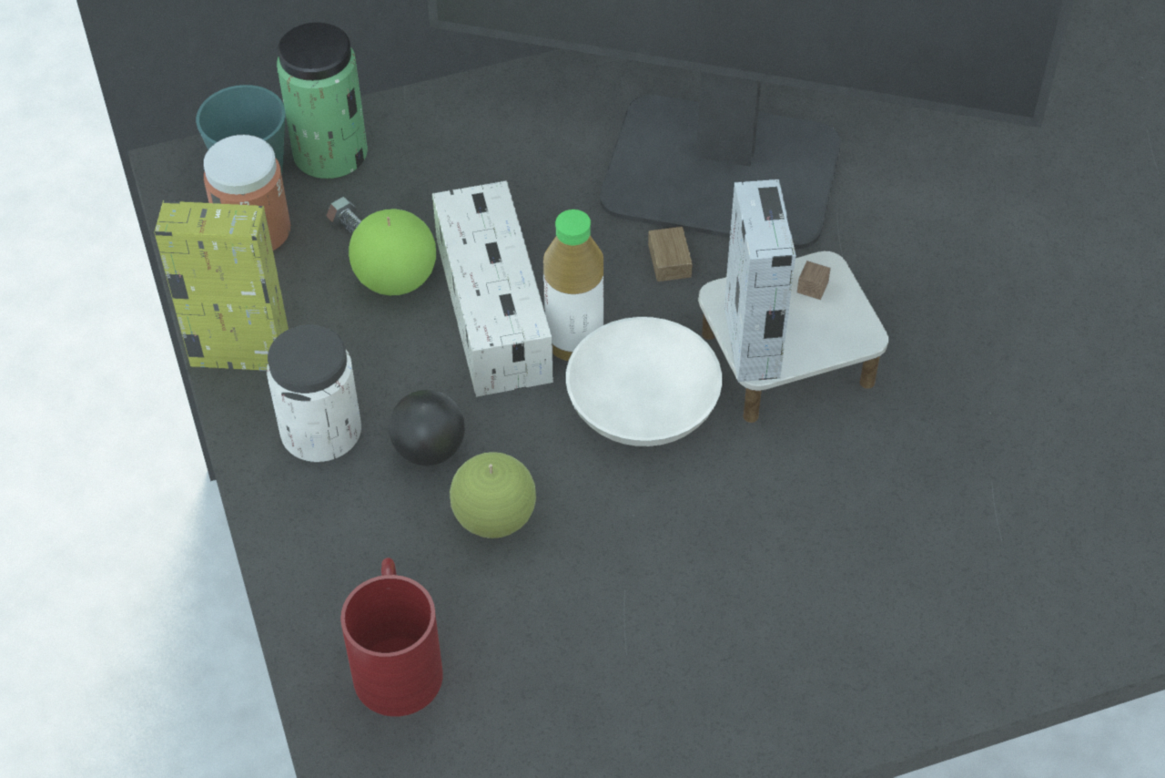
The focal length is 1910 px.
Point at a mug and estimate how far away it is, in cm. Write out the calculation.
Location: (390, 628)
Edges: (379, 576), (407, 714)
Apparent size = √((407 − 379)² + (714 − 576)²) = 141 px
Real size ≈ 11.7 cm
Depth = focal length × real size / apparent size = 1910 × 11.7 / 141 = 158.5 cm
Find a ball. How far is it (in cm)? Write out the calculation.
Location: (426, 427)
Edges: (389, 427), (464, 427)
Apparent size = 464 − 389 = 75 px
Real size ≈ 6.5 cm
Depth = focal length × real size / apparent size = 1910 × 6.5 / 75 = 165.5 cm
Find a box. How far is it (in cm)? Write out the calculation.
Location: (222, 281)
Edges: (171, 294), (276, 273)
Apparent size = √((276 − 171)² + (294 − 273)²) = 107 px
Real size ≈ 9.5 cm
Depth = focal length × real size / apparent size = 1910 × 9.5 / 107 = 169.6 cm
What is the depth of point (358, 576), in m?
1.627
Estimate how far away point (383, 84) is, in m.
2.231
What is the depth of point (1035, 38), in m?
1.679
